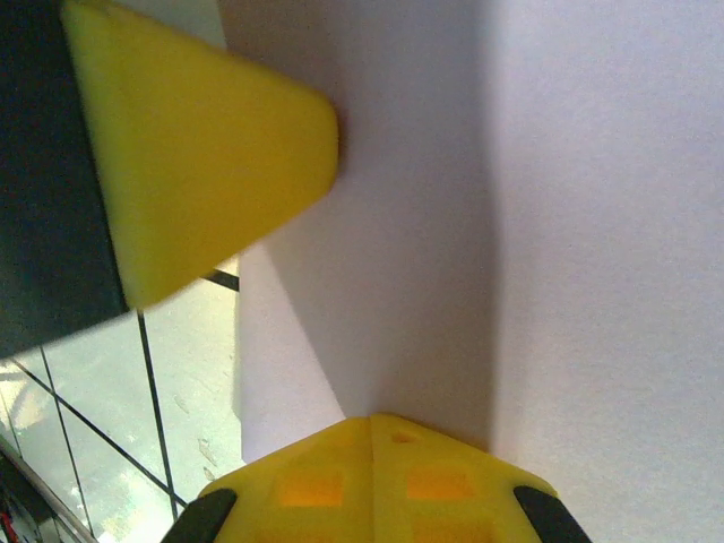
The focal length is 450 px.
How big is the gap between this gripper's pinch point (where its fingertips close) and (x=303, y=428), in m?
0.022

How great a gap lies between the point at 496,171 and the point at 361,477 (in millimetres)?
49

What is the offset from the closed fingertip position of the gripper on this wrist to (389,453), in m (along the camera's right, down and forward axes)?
(0.003, -0.005, -0.020)

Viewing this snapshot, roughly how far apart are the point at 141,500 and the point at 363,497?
0.175 metres

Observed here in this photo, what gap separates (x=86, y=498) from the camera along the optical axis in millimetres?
244

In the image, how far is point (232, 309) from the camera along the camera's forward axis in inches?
4.36

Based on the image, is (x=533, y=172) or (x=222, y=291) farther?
(x=222, y=291)

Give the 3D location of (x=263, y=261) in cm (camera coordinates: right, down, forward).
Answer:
(-2.2, -0.3, 9.9)

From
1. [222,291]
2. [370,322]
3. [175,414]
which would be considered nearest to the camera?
[370,322]

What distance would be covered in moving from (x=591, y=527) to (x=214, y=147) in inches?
3.17

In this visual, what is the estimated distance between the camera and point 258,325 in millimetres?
106

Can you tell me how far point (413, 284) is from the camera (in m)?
0.077

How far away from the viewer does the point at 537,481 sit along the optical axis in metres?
0.064

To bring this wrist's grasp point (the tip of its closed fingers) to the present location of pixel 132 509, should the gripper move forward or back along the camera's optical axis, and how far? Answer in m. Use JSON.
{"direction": "forward", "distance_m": 0.110}

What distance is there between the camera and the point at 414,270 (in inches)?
3.01

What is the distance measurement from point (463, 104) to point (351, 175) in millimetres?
23

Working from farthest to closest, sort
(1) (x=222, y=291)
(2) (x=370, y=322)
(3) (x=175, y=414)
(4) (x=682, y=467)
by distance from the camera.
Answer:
(3) (x=175, y=414), (1) (x=222, y=291), (2) (x=370, y=322), (4) (x=682, y=467)

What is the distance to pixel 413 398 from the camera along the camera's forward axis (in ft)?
0.279

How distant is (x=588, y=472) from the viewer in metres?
0.069

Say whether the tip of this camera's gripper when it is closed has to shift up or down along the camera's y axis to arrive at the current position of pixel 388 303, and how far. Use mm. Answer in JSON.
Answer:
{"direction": "up", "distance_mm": 29}

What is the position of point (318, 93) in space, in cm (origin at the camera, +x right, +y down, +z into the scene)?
(-0.7, -2.9, 7.0)

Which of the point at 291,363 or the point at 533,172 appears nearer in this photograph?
the point at 533,172

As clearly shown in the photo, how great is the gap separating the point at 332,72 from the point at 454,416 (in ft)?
0.208

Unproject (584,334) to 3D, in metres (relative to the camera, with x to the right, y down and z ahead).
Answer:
(0.032, 0.008, 0.063)

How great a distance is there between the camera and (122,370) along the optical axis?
0.534 ft

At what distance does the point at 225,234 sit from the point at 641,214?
5.4 cm

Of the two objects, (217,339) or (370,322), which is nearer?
(370,322)
